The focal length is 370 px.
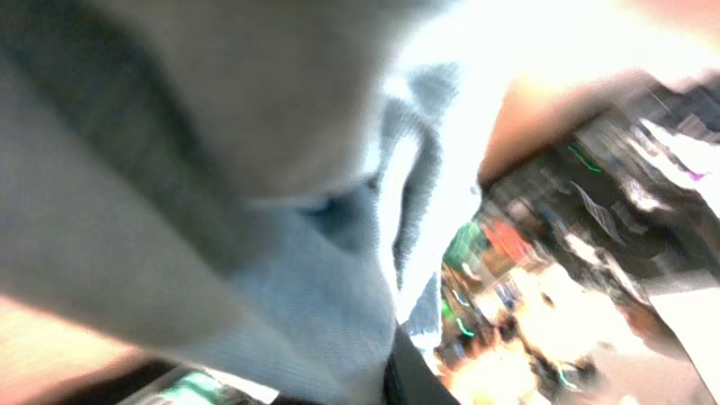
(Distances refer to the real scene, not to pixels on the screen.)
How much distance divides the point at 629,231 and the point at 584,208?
0.134ft

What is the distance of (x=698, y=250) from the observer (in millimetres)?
287

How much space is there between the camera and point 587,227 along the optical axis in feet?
1.139

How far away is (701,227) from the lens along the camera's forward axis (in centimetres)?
29.1

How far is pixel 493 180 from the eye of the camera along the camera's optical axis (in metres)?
0.385

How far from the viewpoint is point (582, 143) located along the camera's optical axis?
35.4 centimetres

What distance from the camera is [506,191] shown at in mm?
402

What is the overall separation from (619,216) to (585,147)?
0.241 feet

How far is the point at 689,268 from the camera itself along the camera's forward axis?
29.2cm

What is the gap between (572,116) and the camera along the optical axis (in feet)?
1.176

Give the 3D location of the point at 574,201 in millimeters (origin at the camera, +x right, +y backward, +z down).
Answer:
(205, -351, -1)

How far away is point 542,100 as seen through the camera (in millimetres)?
310

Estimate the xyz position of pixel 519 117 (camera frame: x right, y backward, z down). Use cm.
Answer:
(13.2, -30.7, -7.2)

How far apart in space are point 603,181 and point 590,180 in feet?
0.035

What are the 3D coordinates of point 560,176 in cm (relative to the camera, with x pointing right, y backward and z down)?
(19.4, -35.6, -2.6)
